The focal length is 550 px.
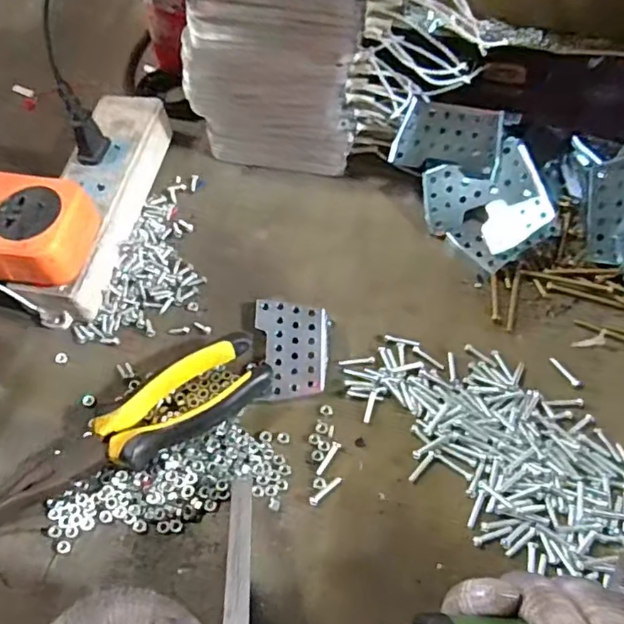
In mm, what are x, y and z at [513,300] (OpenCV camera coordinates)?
(133, -5, 386)

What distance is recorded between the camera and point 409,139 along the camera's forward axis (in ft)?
1.37

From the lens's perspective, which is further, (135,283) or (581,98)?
(581,98)

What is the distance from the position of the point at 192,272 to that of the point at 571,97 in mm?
301

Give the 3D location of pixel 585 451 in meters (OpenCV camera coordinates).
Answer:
(0.158, 0.083, 0.329)

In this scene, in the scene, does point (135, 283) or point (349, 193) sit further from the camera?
point (349, 193)

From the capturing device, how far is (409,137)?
16.47 inches

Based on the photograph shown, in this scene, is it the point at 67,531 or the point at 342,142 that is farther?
the point at 342,142

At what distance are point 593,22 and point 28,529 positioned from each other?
548mm

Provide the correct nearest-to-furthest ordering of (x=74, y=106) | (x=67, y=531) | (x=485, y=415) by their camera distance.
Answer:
(x=67, y=531) < (x=485, y=415) < (x=74, y=106)

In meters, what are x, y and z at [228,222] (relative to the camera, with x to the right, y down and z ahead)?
(-0.063, -0.064, 0.420)

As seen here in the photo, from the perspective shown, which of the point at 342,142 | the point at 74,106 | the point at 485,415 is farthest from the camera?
the point at 342,142

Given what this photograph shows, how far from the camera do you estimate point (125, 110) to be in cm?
42.6

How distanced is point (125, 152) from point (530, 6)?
0.35 m

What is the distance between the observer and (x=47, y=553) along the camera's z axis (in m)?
0.29

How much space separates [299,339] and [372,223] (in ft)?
0.38

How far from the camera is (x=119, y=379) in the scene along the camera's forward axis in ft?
1.14

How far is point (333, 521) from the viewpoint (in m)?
0.30

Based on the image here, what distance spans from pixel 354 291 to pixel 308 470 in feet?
0.44

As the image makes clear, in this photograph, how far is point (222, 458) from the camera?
1.042ft

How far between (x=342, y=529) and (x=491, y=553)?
0.270 ft

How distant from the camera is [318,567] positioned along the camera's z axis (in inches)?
11.42

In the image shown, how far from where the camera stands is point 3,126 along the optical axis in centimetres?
48.9
